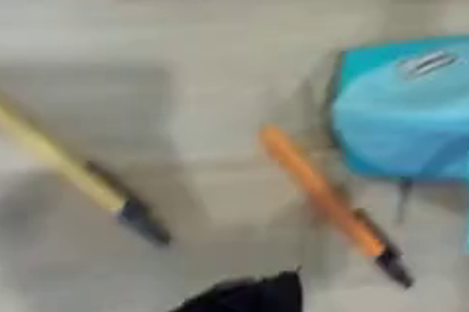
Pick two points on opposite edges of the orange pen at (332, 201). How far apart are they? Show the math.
True size: about 14.5 cm
Edge pixels: (261, 131), (413, 282)
Size in pixels = sqrt((413 - 261)^2 + (282 - 131)^2) = 214 px
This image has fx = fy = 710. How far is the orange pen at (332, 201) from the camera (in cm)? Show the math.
Depth = focal length * true size / size in pixels = 710 * 14.5 / 214 = 48.1 cm
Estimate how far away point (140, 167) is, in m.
0.421
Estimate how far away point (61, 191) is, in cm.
40.7
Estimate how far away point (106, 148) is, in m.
0.413
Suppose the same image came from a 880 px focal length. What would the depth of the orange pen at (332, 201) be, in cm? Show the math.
Depth = focal length * true size / size in pixels = 880 * 14.5 / 214 = 59.6 cm
